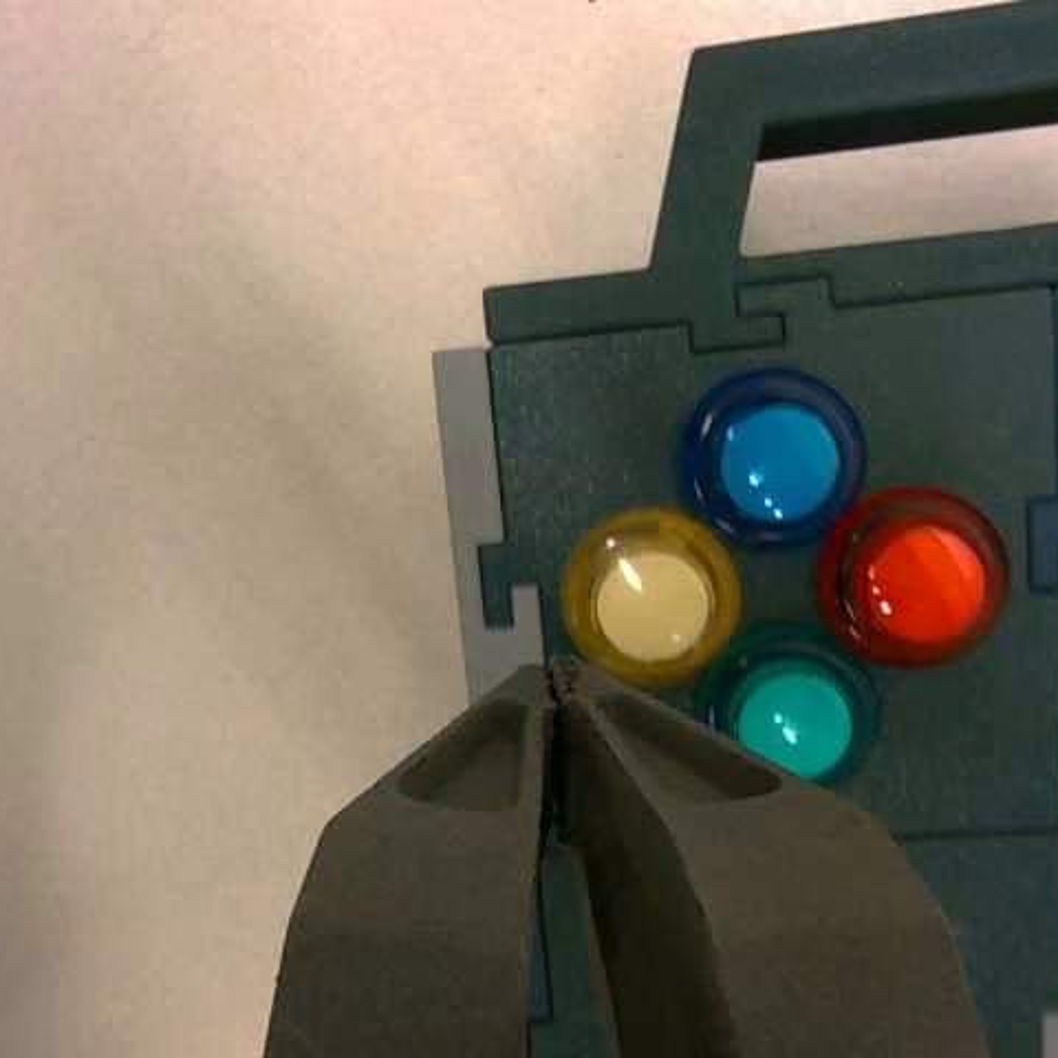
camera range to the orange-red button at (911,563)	162 mm
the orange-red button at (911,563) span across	31 mm
